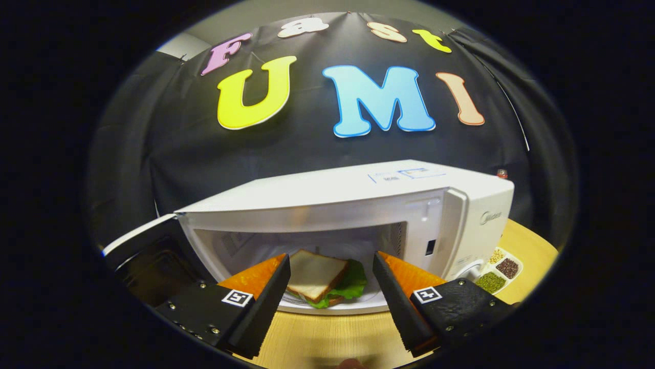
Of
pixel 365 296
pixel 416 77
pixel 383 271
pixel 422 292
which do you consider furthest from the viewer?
pixel 416 77

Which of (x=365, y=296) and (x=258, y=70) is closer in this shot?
(x=365, y=296)

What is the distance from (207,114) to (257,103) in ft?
0.77

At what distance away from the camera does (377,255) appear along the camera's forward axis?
13.6cm

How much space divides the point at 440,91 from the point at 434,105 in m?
0.10

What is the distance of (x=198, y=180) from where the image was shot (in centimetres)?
46.2

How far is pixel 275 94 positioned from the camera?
0.41 m

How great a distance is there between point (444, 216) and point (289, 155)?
0.42 metres

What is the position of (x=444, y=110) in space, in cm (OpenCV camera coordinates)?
(41.0, -31.1, 41.7)

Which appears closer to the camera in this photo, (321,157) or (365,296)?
(365,296)

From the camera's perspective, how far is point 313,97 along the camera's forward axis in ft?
1.40

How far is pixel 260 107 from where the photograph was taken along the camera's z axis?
41.4cm

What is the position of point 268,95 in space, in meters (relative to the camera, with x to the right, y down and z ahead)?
(-0.190, -0.329, 0.411)

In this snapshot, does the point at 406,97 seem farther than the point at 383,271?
Yes

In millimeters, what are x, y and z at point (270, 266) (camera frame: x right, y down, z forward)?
(-50, 75, 118)

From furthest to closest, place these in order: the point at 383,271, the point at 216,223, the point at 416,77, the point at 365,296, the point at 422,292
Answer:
1. the point at 416,77
2. the point at 365,296
3. the point at 216,223
4. the point at 383,271
5. the point at 422,292

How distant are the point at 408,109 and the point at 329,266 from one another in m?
0.53

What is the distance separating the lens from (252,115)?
416 mm

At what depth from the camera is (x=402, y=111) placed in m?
0.43

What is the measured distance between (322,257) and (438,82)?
29.56 inches

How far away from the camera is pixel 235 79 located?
0.41m

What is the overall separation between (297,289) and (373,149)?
0.42 metres

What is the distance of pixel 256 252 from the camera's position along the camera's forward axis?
31.6 cm
